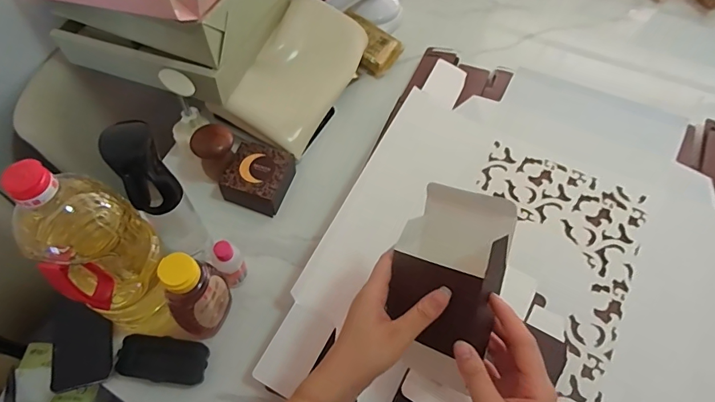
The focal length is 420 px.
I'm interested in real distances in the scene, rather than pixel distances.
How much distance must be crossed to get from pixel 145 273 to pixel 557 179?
0.57m

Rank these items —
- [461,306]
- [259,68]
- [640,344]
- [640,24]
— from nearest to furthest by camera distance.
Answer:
[461,306] → [640,344] → [259,68] → [640,24]

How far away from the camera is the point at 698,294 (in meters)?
0.57

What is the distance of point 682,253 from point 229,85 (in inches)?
25.25

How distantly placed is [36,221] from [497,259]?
1.411 feet

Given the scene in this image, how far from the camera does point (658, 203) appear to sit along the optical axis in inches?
25.13

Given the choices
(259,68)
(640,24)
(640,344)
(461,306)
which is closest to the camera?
(461,306)

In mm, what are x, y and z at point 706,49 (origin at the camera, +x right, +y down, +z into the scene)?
(587, -254, 835)

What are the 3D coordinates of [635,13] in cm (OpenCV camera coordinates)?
(50.9, -34.7, 89.8)

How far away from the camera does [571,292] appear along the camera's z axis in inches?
22.30

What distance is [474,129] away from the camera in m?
0.69

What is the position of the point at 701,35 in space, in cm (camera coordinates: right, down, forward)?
(59.4, -28.7, 85.8)

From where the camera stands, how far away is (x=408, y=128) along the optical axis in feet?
2.16

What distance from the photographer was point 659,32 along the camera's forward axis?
851 millimetres

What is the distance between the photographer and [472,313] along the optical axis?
0.37m

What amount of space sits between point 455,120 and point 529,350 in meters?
0.42

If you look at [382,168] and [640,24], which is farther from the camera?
[640,24]

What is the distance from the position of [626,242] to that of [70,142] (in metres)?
0.83

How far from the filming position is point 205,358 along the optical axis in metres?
0.48

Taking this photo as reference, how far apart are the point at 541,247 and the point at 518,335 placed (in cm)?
25.9

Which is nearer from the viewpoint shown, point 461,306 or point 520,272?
point 461,306

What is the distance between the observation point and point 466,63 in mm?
783

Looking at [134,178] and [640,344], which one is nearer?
[134,178]
